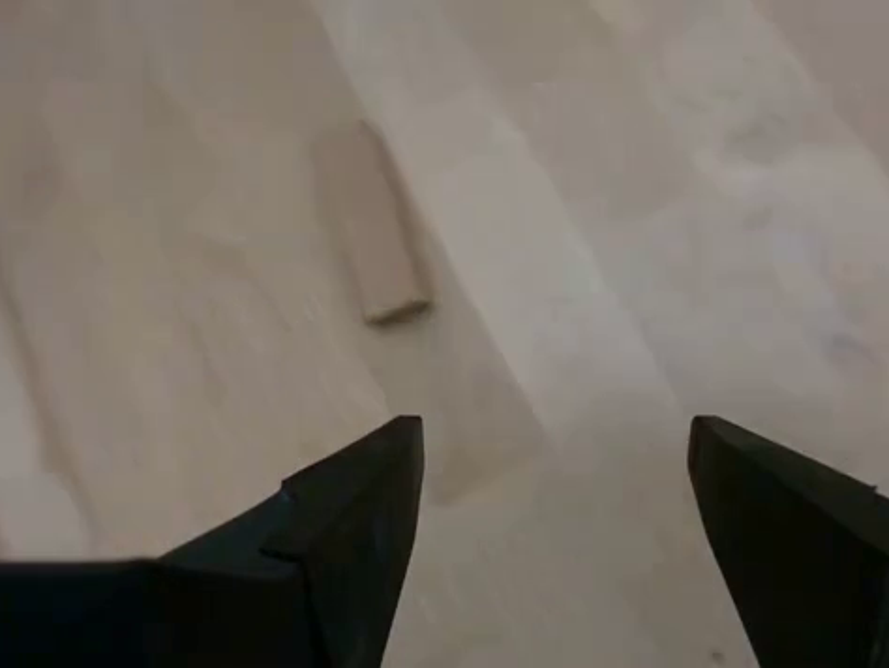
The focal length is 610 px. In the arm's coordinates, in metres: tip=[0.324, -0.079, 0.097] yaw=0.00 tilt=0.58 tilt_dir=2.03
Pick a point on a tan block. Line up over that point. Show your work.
Tan block: at (372, 227)
Going straight down, the gripper lands at: (620, 434)
Offset right in the image ≈ -0.091 m
Offset up in the image ≈ 0.077 m
Image right, in the arm's axes = (cos(yaw), sin(yaw)) = (cos(0.00), sin(0.00)) = (1.000, 0.000)
Image up, in the arm's axes = (-sin(yaw), cos(yaw)) = (0.000, 1.000)
Move = offset right * image right + offset up * image up = -0.091 * (1.000, 0.000) + 0.077 * (0.000, 1.000) = (-0.091, 0.077) m
Target = tip + move = (0.324, -0.079) + (-0.091, 0.077) = (0.233, -0.002) m
Distance to move = sqrt((-0.091)^2 + 0.077^2) = 0.119 m
Lined up before the move (within 0.02 m)? 0.119 >= 0.02, so no
